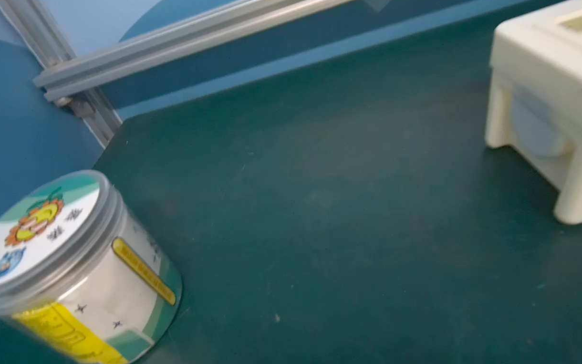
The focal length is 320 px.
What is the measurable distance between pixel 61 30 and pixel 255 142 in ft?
1.107

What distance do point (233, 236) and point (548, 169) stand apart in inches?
8.09

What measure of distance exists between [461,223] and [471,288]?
0.129 feet

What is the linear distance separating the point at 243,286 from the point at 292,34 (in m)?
0.328

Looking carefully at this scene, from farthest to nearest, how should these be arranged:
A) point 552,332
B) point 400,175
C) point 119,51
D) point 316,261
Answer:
point 119,51, point 400,175, point 316,261, point 552,332

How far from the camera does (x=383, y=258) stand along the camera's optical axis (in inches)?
7.54

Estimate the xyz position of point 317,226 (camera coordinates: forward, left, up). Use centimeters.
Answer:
(22.3, -1.8, -3.0)

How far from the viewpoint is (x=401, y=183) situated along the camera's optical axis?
22.7 centimetres

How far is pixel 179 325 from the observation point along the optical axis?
0.200 metres

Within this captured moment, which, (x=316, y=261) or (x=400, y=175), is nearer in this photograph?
(x=316, y=261)

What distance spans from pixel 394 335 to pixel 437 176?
108 millimetres

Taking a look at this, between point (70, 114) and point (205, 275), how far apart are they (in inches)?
14.96

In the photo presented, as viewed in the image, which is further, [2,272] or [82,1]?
[82,1]

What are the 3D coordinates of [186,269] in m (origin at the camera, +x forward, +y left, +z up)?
(0.231, 0.077, -0.060)

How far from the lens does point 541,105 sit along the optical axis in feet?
0.568

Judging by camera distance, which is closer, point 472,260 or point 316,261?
point 472,260

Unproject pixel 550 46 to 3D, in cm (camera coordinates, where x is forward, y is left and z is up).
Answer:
(16.3, -12.8, 6.3)

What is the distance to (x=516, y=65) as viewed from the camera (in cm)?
18.1

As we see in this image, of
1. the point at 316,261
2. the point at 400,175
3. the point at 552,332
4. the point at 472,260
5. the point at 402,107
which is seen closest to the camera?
the point at 552,332

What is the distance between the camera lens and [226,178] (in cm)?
29.1

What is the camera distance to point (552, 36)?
0.169m

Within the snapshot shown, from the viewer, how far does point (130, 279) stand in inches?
6.96

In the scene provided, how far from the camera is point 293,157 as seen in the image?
11.18 inches
